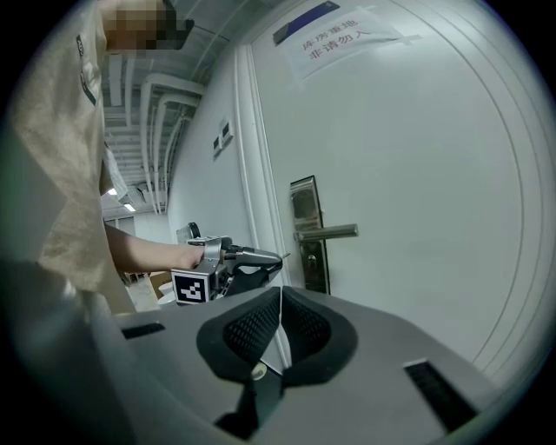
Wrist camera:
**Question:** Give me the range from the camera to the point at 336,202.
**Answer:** 26.5 centimeters.

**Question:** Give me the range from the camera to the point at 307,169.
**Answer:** 29.7 centimeters.

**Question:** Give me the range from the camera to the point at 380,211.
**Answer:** 20.9 centimeters.

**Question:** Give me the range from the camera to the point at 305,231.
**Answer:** 25.6 centimeters.

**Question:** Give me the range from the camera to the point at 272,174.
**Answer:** 37.4 centimeters.

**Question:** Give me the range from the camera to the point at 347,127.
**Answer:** 22.0 centimeters.

